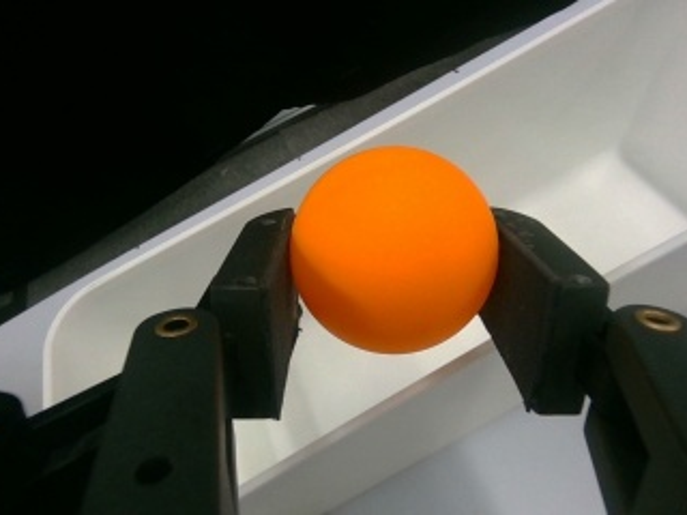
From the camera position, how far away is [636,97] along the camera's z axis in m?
0.215

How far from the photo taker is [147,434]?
0.177 feet

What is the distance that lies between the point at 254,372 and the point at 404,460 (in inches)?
5.03

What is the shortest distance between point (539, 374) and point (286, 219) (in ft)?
0.195

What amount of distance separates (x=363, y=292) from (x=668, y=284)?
0.120m

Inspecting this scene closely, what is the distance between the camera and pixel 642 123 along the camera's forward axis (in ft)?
0.729

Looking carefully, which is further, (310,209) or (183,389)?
(310,209)

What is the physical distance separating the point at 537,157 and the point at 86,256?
1.274m

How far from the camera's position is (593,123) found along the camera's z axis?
0.727ft

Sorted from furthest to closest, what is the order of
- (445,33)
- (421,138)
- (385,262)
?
1. (445,33)
2. (421,138)
3. (385,262)

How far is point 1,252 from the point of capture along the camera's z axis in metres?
1.098

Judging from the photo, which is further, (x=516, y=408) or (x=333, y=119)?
(x=333, y=119)

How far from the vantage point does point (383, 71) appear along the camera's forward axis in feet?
3.729

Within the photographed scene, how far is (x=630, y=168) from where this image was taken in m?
0.238

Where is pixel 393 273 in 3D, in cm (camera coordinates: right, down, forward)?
(0.9, 0.3, 8.6)

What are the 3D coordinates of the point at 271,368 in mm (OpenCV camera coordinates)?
(-12, 19, 79)

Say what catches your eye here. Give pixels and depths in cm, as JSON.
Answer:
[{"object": "bin", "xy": [589, 183], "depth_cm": 24.2}, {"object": "orange ball", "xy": [393, 249], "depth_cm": 8.6}]

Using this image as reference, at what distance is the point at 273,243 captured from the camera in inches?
3.62
